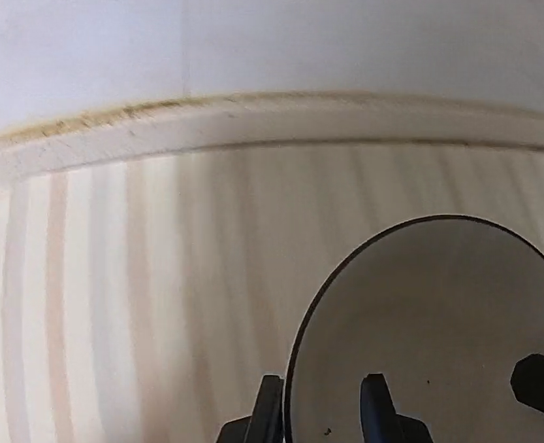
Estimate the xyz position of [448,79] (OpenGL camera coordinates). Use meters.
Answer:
(0.153, 0.133, -0.320)

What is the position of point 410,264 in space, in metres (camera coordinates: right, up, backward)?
(0.048, -0.014, -0.133)

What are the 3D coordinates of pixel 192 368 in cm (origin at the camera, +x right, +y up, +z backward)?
(-5.4, -9.4, -24.5)

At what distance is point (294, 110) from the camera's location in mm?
318

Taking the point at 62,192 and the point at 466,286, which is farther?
the point at 62,192

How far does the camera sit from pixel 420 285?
13.5 centimetres

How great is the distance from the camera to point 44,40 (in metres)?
0.225

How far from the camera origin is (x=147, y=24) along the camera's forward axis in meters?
0.239

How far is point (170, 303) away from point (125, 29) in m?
0.190

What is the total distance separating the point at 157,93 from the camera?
29.7 cm

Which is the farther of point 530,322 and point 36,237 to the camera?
point 36,237

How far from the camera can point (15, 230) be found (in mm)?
273

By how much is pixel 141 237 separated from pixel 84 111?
11.8 centimetres

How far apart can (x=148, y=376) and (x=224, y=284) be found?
0.267ft

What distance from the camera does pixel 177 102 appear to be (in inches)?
11.89

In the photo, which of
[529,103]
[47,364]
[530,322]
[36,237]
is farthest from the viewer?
[529,103]

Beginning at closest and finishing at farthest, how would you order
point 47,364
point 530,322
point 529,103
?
point 530,322 → point 47,364 → point 529,103

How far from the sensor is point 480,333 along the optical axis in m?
0.132

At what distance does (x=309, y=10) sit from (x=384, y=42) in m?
0.069

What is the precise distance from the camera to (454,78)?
0.319m

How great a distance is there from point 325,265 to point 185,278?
0.100 metres

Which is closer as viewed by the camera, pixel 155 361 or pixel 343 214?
pixel 155 361

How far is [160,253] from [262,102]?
0.462 ft
